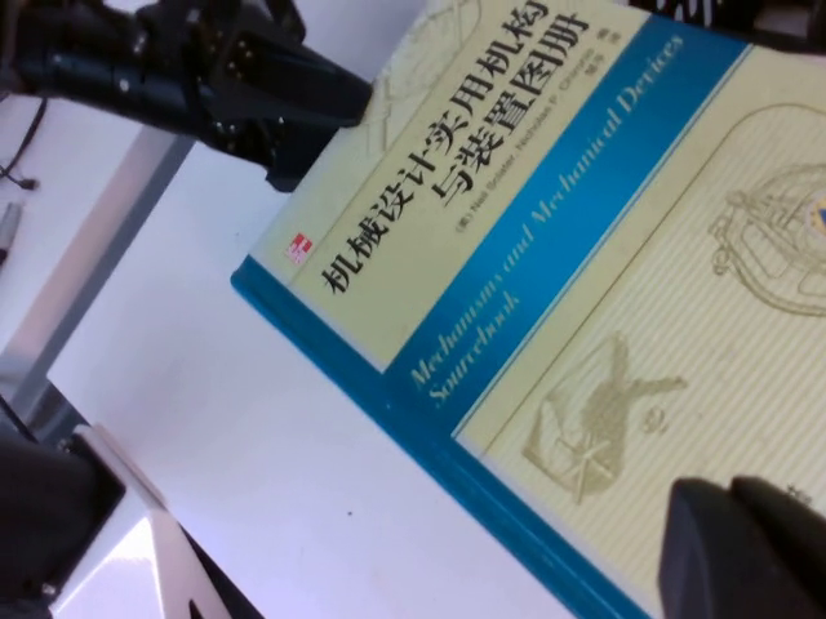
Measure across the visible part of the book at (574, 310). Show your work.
True span ≈ 20.1 cm
Edge pixels: (424, 467), (812, 63)
Span in the image = √((812 − 424)² + (467 − 63)²) = 560 px
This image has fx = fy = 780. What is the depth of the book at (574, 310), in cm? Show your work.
Depth = focal length × true span / span in the image = 780 × 20.1 / 560 = 28.0 cm
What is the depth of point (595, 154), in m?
0.305
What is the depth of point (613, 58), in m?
0.316
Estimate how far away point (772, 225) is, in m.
0.264
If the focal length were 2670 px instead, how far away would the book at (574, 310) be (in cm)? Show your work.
Depth = focal length × true span / span in the image = 2670 × 20.1 / 560 = 95.8 cm
